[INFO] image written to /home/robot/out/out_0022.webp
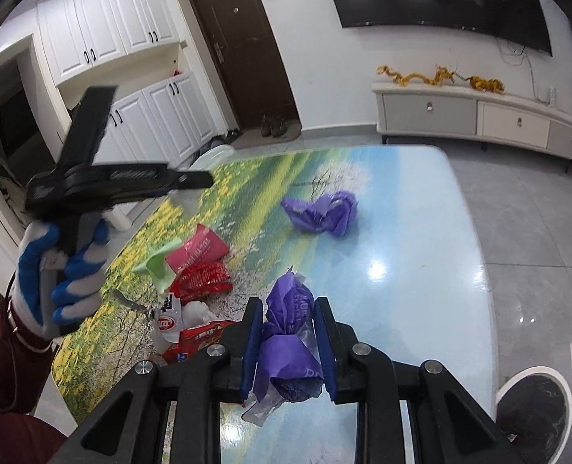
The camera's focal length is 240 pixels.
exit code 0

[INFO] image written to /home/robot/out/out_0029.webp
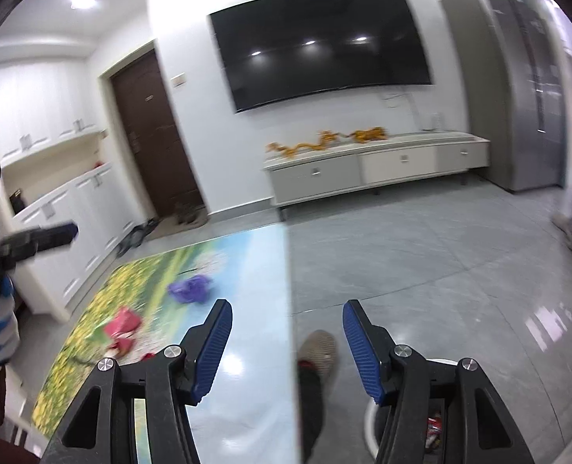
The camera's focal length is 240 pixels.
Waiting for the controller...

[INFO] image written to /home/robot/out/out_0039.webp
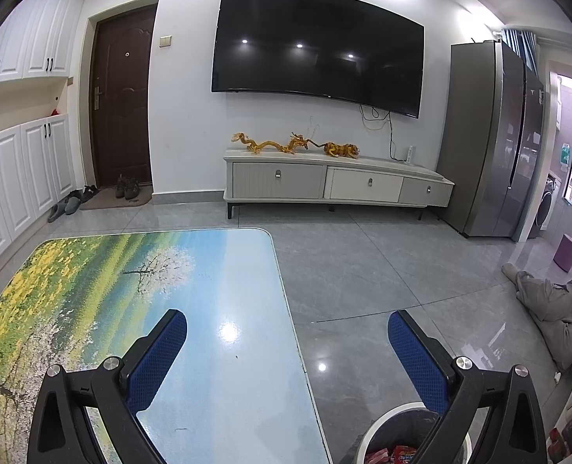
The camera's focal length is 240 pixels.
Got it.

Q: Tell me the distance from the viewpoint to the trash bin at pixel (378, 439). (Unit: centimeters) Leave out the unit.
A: 31.7
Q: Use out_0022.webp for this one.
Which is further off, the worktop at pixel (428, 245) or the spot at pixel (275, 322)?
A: worktop at pixel (428, 245)
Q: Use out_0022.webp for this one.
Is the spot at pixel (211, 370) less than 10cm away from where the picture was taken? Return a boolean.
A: true
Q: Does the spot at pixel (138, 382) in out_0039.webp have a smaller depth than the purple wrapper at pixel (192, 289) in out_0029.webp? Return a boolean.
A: true
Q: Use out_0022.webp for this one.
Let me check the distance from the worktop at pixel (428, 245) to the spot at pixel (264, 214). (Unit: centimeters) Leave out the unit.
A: 22.3
